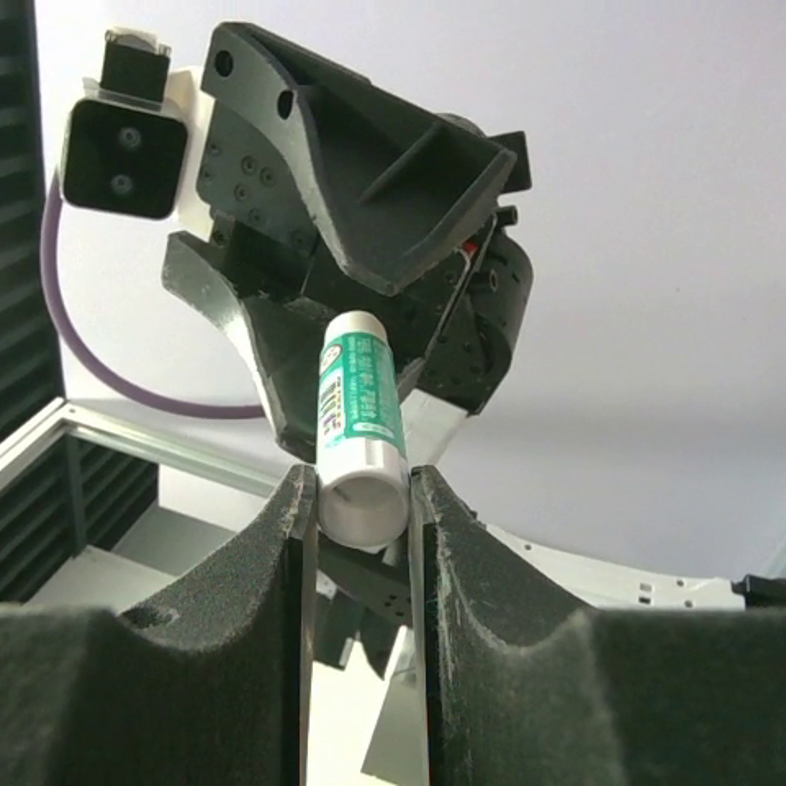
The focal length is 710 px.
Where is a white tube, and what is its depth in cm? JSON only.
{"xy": [362, 465], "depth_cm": 13.5}
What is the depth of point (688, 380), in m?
0.722
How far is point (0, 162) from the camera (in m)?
2.389
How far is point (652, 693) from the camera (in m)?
0.035
